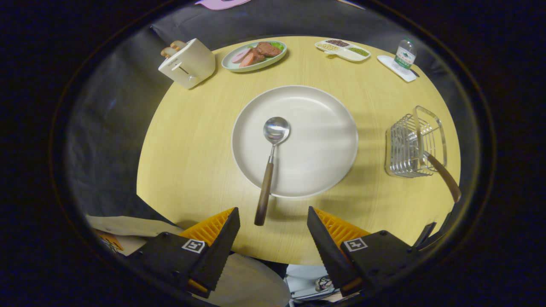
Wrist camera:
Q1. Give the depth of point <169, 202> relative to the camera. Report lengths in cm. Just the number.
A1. 27.9

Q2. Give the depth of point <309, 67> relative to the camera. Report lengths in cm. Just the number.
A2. 27.2

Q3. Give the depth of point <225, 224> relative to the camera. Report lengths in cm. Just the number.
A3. 10.3

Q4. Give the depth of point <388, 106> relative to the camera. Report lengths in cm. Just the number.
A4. 20.6

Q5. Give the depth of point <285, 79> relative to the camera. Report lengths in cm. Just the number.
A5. 27.5

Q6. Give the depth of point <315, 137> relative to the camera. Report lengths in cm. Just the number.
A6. 22.3

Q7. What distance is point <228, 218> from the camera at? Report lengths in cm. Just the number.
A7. 11.5

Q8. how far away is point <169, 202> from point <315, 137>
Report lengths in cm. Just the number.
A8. 39.9

